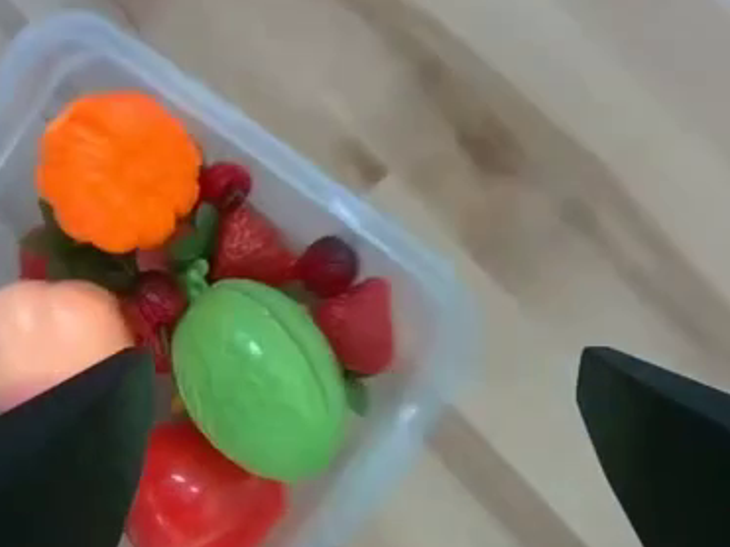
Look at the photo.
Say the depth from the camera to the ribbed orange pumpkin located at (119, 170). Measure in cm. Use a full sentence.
The depth of the ribbed orange pumpkin located at (119, 170) is 19.4 cm.
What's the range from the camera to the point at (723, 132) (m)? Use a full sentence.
Along the camera's viewing axis, the point at (723, 132) is 0.243 m out.
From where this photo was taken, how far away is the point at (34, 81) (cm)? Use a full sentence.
Relative to the camera, the point at (34, 81) sits at a depth of 25.9 cm.
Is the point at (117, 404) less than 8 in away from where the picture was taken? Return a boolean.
true
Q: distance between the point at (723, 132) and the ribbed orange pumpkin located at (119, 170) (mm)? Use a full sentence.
Taking depth into account, the point at (723, 132) and the ribbed orange pumpkin located at (119, 170) are 214 mm apart.
